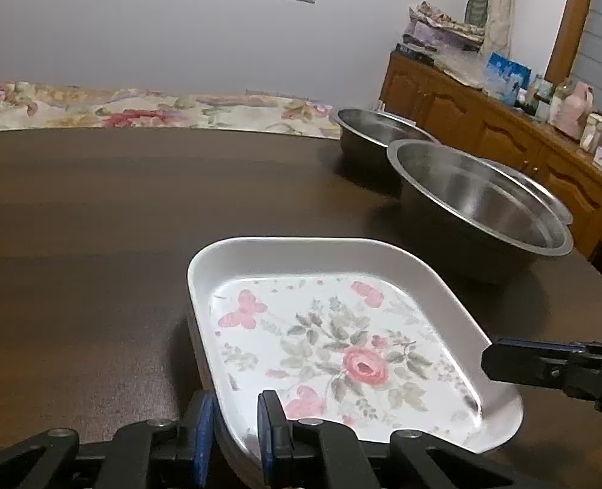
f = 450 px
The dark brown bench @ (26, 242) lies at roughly 26 cm from the camera.
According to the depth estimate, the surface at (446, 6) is 228 cm from the camera.
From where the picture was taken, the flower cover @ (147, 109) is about 129 cm away.
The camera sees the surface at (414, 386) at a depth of 21 cm.
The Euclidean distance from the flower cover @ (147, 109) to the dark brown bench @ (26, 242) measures 114 cm.
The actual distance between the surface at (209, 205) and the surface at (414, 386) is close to 21 cm.
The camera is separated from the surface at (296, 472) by 10 cm.
